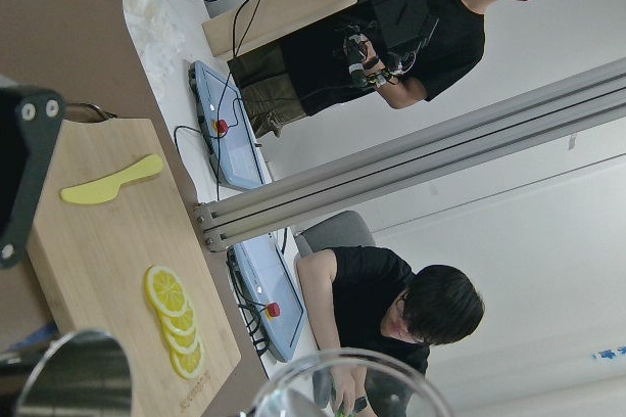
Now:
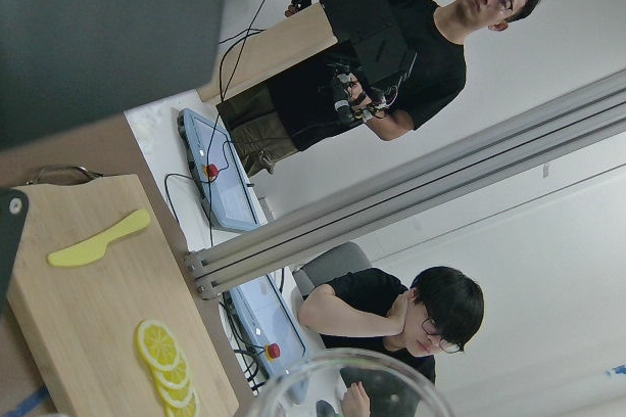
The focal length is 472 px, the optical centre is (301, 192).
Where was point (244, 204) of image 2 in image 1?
[251, 164]
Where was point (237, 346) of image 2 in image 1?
[238, 302]
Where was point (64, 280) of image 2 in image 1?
[77, 218]
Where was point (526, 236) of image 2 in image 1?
[527, 217]
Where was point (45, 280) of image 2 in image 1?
[57, 216]
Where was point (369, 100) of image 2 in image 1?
[382, 65]
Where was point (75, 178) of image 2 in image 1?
[88, 116]
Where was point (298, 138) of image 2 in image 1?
[308, 102]
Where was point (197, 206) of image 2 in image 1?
[205, 161]
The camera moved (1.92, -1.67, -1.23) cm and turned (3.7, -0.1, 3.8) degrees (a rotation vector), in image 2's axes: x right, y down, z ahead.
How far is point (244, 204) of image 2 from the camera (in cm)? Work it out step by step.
In image 1: (251, 164)
Lens distortion: small
Without the rotation = (251, 164) rotated by (-3.7, 0.1, -3.8) degrees = (251, 198)
Shift in x = 251 − 244 = 7 px, too small to triangulate
Depth ≈ 117.2 cm
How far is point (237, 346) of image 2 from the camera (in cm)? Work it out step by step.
In image 1: (238, 302)
Lens distortion: small
Without the rotation = (238, 302) rotated by (-3.7, 0.1, -3.8) degrees = (246, 339)
Shift in x = 246 − 237 = 9 px, too small to triangulate
Depth ≈ 90.8 cm
